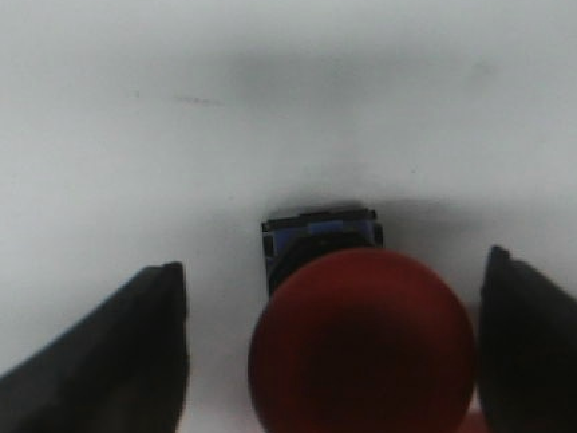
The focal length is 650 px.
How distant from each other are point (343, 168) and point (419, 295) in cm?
8.0

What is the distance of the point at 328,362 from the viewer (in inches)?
4.41

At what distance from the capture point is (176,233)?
18.5cm

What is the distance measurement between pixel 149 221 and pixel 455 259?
88mm

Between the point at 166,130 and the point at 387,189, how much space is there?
64 mm

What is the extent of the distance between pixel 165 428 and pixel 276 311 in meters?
0.025

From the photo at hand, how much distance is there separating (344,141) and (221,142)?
0.035 metres

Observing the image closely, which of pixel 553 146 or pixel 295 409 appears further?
pixel 553 146

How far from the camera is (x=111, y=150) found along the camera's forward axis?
0.182 m

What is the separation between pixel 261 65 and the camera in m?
0.182

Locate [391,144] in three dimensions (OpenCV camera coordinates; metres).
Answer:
(0.030, -0.021, 0.187)

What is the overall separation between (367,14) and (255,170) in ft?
0.181

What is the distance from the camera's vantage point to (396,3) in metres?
0.183

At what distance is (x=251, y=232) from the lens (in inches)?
7.35

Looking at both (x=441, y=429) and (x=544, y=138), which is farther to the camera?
(x=544, y=138)

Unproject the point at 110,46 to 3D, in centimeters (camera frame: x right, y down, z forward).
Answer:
(-4.8, -4.6, 17.9)

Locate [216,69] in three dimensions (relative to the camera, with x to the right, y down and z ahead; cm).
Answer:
(-2.0, -4.1, 18.2)

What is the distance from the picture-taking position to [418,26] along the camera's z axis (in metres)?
0.184

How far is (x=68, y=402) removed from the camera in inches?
3.13

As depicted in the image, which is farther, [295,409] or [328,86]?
[328,86]

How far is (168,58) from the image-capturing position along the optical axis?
18.1 cm
